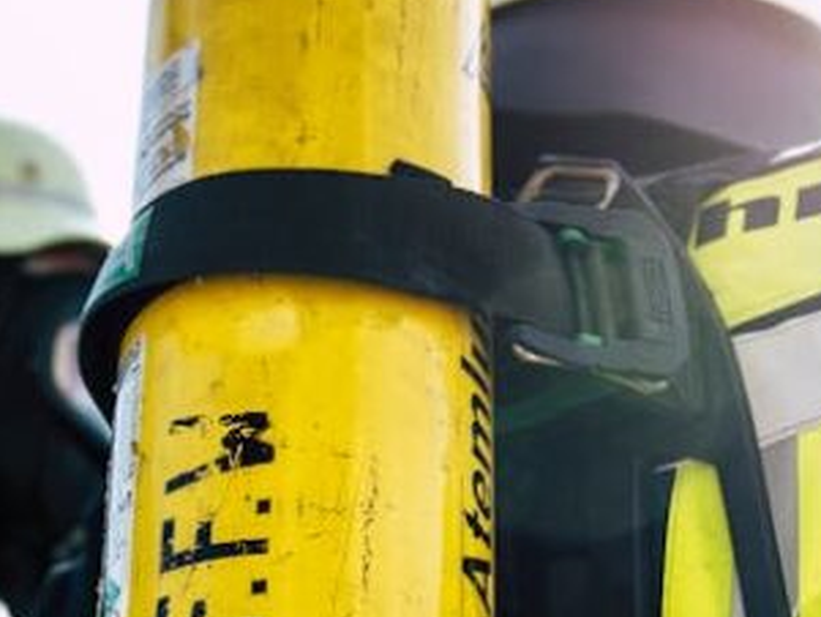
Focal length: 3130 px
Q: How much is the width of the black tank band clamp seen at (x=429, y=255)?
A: 0.05m.
